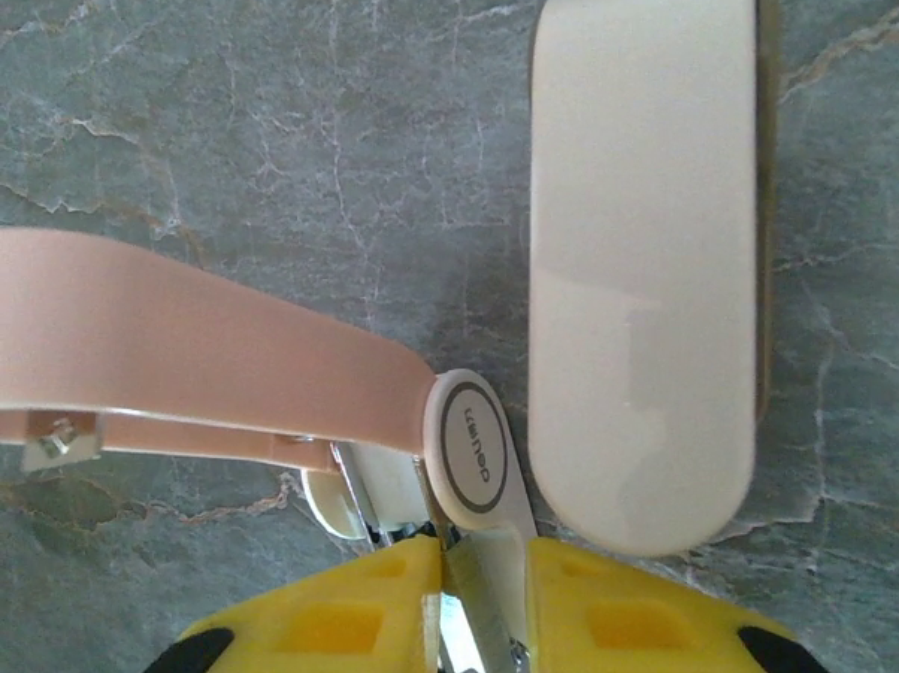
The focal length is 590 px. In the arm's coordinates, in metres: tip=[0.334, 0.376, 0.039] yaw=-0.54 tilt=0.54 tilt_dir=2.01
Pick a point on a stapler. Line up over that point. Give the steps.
Stapler: at (463, 611)
Going straight down, the gripper lands at: (487, 564)
Error right in the image ≈ -0.003 m
Error up in the image ≈ -0.007 m
Image right, in the arm's axes = (cos(yaw), sin(yaw)) = (cos(-0.54), sin(-0.54)) = (0.858, -0.514)
Image up, in the arm's axes = (-sin(yaw), cos(yaw)) = (0.514, 0.858)
Move = error right * image right + error up * image up = -0.003 * (0.858, -0.514) + (-0.007) * (0.514, 0.858) = (-0.006, -0.004) m
Goal = tip + move = (0.334, 0.376) + (-0.006, -0.004) = (0.328, 0.372) m
Distance to move = sqrt((-0.006)^2 + (-0.004)^2) = 0.007 m
Lined up before the move (within 0.02 m)? 0.007 < 0.02, so yes
